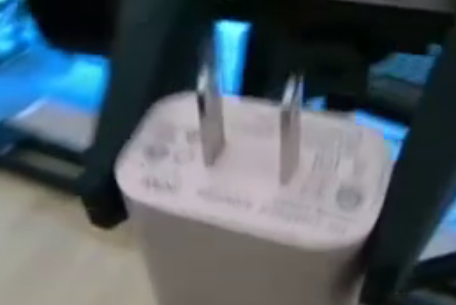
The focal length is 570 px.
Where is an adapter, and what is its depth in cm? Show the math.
Position in the image: (257, 231)
Edge pixels: (119, 188), (357, 252)
Size in pixels = sqrt((357 - 119)**2 + (252 - 188)**2) = 246 px
Real size ~ 3.9 cm
Distance = focal length * real size / size in pixels = 570 * 3.9 / 246 = 9.0 cm
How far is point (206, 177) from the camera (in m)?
0.093
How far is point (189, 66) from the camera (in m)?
0.120
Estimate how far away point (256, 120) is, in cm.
9.7
